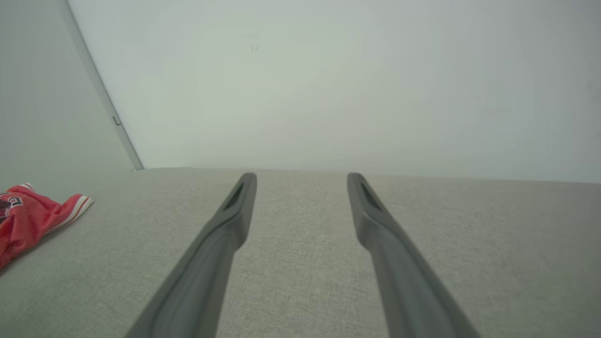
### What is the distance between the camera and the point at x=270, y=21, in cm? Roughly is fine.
54 centimeters

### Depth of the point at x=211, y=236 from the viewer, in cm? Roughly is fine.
7 centimeters

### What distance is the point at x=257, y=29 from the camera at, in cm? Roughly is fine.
56 centimeters

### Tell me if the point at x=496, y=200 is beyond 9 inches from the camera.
yes

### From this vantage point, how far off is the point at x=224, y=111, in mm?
704 millimeters

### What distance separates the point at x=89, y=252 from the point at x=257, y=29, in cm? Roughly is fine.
56 centimeters

